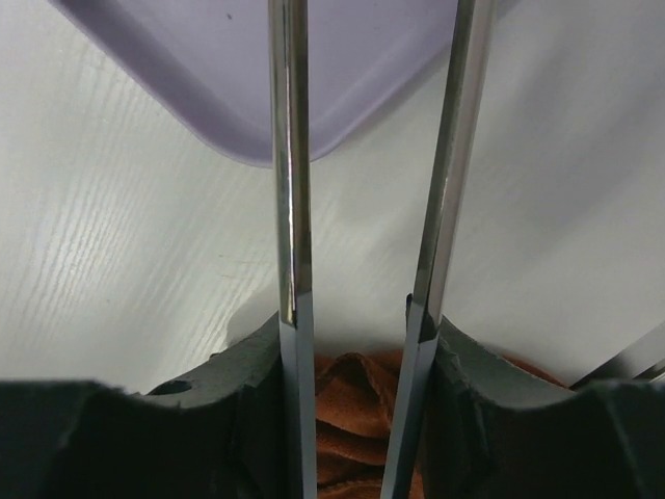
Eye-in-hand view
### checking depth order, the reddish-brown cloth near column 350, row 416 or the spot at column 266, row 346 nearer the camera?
The spot at column 266, row 346 is nearer the lens.

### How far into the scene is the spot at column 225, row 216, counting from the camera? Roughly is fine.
0.18 meters from the camera.

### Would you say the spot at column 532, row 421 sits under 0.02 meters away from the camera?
No

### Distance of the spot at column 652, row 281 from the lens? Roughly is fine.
I'd estimate 0.17 meters.

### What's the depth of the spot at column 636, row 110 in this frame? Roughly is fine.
I'd estimate 0.13 meters.

